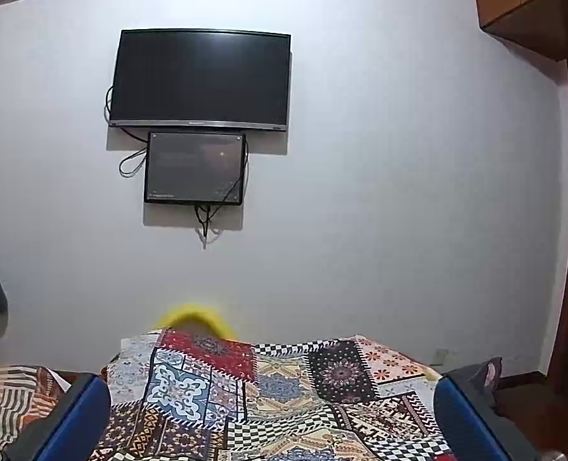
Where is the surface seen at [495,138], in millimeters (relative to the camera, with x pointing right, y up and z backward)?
(1112, 507, -1809)

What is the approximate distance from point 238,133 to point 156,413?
1169 millimetres

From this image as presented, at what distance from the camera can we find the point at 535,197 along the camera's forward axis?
6.169 feet

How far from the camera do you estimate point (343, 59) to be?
1.653m

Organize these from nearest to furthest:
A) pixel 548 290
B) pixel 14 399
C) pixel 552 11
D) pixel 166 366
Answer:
pixel 166 366 < pixel 14 399 < pixel 552 11 < pixel 548 290

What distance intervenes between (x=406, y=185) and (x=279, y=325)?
0.858m

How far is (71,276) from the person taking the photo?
151.3 cm

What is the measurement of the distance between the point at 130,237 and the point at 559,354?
2.411 meters

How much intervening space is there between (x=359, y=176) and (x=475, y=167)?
65.3 cm

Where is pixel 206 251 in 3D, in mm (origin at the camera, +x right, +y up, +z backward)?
(-324, -87, -1611)

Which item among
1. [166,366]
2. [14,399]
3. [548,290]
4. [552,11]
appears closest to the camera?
[166,366]

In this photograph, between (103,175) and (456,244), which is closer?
(103,175)

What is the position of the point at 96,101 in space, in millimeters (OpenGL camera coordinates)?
(-803, 578, -1487)

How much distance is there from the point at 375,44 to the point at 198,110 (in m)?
0.892

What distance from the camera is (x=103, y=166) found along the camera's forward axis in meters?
1.514

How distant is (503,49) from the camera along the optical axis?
5.902 ft

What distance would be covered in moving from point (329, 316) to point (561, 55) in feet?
6.928

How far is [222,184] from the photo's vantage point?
5.029 ft

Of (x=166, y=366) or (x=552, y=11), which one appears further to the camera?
(x=552, y=11)

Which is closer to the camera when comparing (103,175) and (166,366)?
(166,366)

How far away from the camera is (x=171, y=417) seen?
0.644 meters

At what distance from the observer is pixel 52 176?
1.473 metres

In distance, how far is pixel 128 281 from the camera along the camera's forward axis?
1.560 metres
